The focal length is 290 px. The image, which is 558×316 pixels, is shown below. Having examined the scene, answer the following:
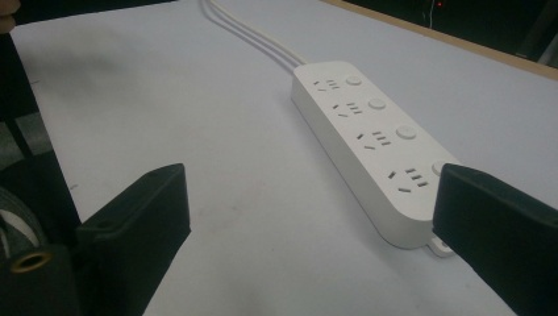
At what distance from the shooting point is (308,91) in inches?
10.19

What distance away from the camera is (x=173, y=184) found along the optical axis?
0.262ft

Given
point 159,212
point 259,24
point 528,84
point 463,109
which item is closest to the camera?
point 159,212

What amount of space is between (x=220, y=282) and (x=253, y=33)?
37.3 cm

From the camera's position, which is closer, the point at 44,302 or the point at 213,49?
the point at 44,302

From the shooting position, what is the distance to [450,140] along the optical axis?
262 mm

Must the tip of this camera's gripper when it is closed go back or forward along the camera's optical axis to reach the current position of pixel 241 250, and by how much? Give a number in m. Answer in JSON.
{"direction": "forward", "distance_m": 0.065}

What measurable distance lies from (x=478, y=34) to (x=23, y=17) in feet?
6.394

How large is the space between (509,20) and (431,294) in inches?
75.20

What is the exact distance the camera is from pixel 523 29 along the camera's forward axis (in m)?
1.481

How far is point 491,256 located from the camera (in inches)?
2.90

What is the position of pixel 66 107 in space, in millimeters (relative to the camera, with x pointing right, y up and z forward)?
(-210, 50, 281)

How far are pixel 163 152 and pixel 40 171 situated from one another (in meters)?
0.185

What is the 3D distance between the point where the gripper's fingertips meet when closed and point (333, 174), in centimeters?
12.0

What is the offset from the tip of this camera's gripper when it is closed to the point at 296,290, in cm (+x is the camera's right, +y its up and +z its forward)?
(0.1, -6.8, 4.8)

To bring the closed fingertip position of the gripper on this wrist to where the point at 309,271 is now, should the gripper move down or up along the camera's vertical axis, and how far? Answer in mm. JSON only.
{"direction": "down", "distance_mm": 61}

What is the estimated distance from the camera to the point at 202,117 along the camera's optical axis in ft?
0.906

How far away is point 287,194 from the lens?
0.211 m

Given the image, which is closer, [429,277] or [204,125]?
[429,277]

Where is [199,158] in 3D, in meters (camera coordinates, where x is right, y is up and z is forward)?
(-0.065, -0.001, 0.236)

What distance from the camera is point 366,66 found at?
36.6cm

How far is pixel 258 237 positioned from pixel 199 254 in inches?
1.48

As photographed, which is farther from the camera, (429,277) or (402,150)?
(402,150)

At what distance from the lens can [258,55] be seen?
380mm

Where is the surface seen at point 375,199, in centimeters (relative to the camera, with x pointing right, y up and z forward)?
(6.2, -2.7, 18.3)

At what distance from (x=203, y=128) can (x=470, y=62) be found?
365mm

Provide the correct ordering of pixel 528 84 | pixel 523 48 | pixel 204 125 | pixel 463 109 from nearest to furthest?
pixel 204 125, pixel 463 109, pixel 528 84, pixel 523 48
